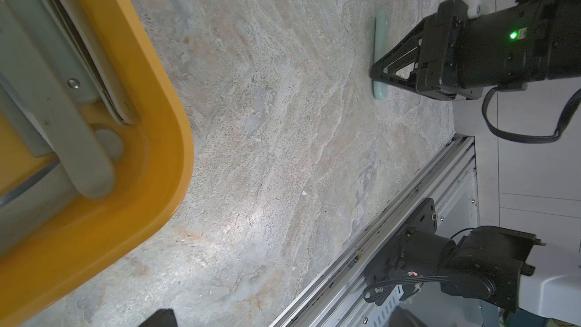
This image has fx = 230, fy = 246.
* **jaw tips to the green light at (513,34) forward along the tool axis:** 6.6 inches
* **the green light at (513,34) vertical offset from gripper line, end-effector frame:** up 4.2 inches
* **sideways move to the green light at (513,34):** right 7.7 inches
